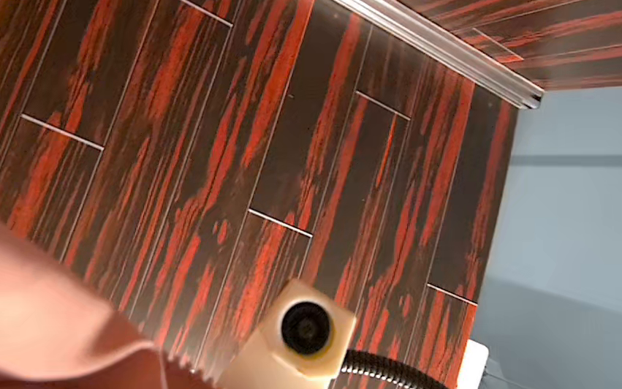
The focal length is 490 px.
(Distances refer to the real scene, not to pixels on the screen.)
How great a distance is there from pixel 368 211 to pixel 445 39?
292mm

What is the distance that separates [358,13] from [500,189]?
1.269ft

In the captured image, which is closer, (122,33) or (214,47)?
(122,33)

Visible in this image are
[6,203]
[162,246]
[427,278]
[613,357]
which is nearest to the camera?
[6,203]

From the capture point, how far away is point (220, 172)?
69.8 centimetres

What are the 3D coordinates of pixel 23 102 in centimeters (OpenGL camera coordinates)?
(-36.4, 10.9, -56.0)

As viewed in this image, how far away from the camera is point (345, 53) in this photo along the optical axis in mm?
795

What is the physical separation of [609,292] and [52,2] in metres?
2.988

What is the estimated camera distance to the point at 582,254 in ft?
9.962

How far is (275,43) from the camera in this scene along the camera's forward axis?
733 millimetres

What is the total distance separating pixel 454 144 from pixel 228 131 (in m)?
0.407

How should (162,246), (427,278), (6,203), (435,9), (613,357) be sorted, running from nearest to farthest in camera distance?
1. (6,203)
2. (162,246)
3. (435,9)
4. (427,278)
5. (613,357)

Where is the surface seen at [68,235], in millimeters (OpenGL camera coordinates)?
(-315, -52, -598)

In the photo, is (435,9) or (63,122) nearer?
(63,122)

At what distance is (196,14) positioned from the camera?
669 millimetres

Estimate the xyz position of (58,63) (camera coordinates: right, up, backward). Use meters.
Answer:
(-0.327, 0.159, -0.578)

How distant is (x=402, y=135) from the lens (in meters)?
0.853

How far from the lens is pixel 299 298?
22.1 cm

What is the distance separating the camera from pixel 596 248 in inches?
117.96

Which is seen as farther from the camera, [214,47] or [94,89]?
[214,47]

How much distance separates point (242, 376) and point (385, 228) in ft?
2.098

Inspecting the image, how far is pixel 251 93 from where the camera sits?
71.7 cm

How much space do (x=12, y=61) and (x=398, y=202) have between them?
0.613 m
